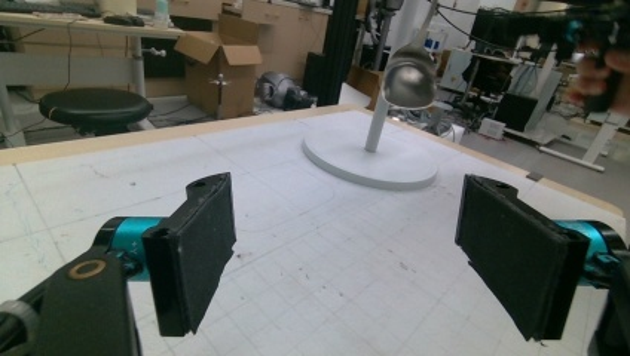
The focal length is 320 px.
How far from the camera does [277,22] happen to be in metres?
2.921

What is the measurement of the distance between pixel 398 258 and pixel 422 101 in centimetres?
21.7

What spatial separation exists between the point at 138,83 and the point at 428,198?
187.4cm

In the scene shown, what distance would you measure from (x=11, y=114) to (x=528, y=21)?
192.2cm

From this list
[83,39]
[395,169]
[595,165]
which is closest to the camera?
[395,169]

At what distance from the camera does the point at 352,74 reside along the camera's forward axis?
2.898 metres

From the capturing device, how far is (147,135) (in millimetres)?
445

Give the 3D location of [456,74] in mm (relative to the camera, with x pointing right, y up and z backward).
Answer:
(1930, 1409, -4376)

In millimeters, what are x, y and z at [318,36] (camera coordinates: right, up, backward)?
(37, 1493, -3383)

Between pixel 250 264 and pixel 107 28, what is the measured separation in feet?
4.648

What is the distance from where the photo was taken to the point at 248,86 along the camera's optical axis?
232.0 cm

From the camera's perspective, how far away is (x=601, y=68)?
33.8 centimetres

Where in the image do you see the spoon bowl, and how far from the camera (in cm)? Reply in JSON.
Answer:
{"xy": [409, 79], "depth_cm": 40.3}

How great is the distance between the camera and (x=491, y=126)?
10.246 feet

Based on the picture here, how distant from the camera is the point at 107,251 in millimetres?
74

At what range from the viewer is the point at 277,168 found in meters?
0.420

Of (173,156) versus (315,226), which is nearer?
(315,226)
